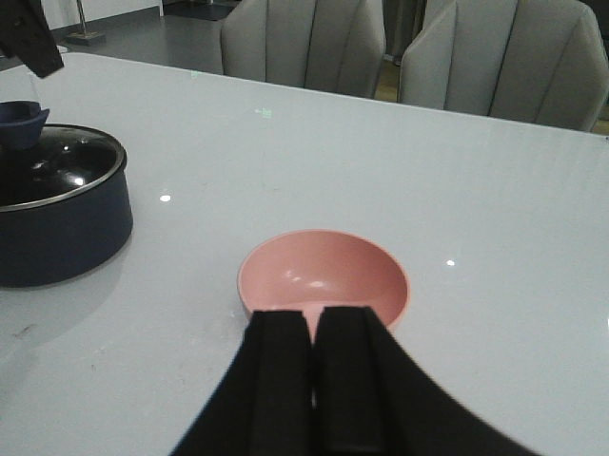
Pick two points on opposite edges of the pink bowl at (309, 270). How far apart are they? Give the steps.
Actual size ≈ 13.3 cm
Opposite edges: (238, 282), (407, 282)
Size in the image = 407 - 238 = 169 px
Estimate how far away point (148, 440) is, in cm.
31.3
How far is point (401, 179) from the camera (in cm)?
63.3
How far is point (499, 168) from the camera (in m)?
0.668
